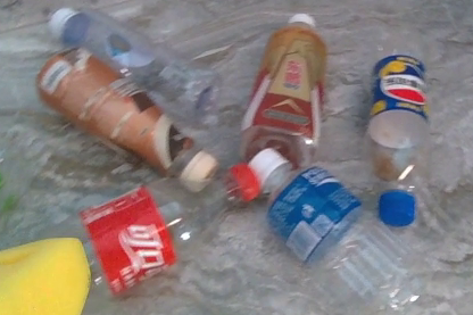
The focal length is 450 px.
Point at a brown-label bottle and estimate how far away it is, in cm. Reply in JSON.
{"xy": [115, 108], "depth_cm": 36.3}
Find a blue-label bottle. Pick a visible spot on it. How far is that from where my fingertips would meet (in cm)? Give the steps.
Where the fingertips would meet: at (304, 265), depth ≈ 9.3 cm
Blue-label bottle: at (314, 209), depth ≈ 32.3 cm
Ahead = object depth - fingertip depth = 32.3 - 9.3 = 23.0 cm
Right of the fingertips ≈ 1.1 cm
Down from the fingertips ≈ 4.6 cm
Total distance = √(ahead² + right² + down²) = √(23.0² + 1.1² + 4.6²) = 23.5 cm
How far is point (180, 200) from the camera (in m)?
0.376
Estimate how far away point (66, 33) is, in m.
0.432
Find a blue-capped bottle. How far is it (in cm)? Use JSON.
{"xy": [397, 115], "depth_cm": 40.8}
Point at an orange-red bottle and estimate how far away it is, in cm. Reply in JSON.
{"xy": [292, 80], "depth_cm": 40.0}
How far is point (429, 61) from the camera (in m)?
0.553
